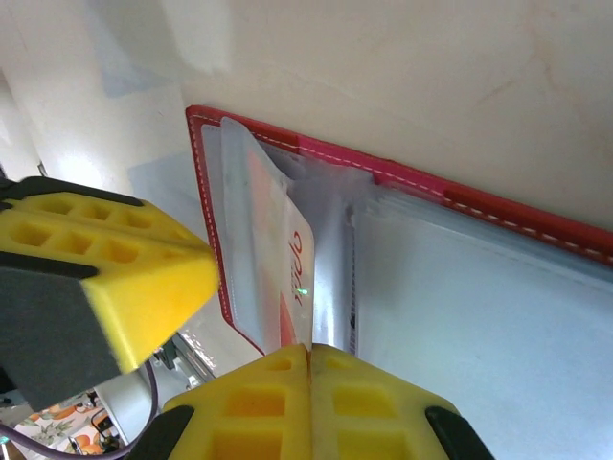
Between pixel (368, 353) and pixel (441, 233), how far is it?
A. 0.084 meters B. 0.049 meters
B.
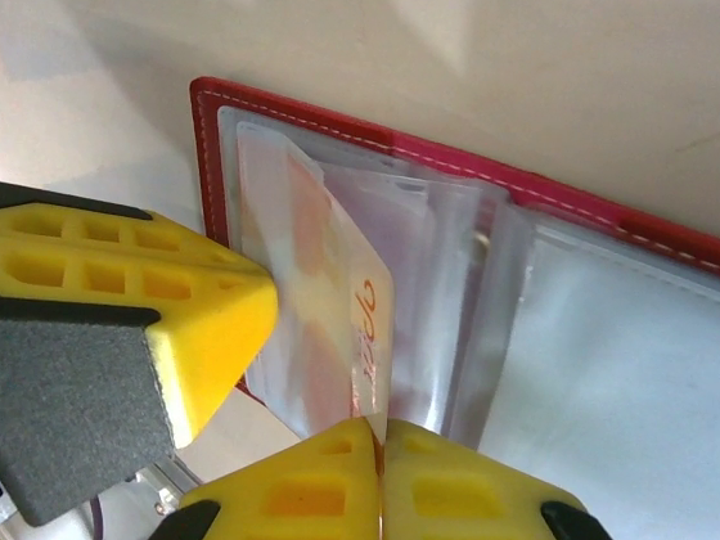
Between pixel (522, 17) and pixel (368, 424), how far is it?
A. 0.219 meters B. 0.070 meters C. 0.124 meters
B.
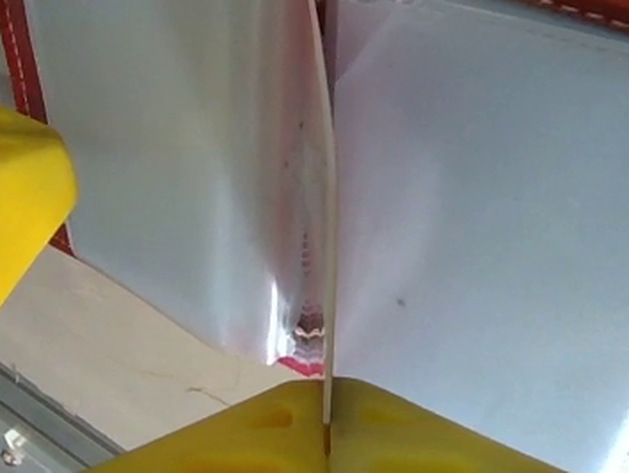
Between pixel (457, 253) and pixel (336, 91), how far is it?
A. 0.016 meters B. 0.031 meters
B.
